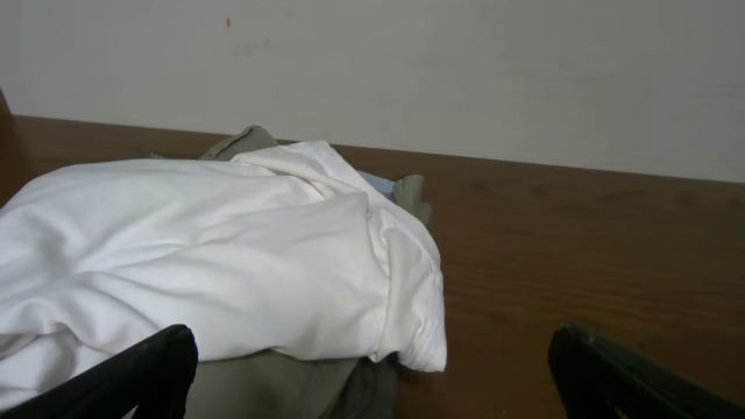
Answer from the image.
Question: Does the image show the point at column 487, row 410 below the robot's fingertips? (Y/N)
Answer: Y

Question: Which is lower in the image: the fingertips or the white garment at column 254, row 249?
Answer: the fingertips

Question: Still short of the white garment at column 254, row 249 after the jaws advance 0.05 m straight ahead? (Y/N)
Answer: Y

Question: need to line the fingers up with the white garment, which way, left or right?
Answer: left

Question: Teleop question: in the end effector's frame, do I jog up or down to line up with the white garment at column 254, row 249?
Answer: down

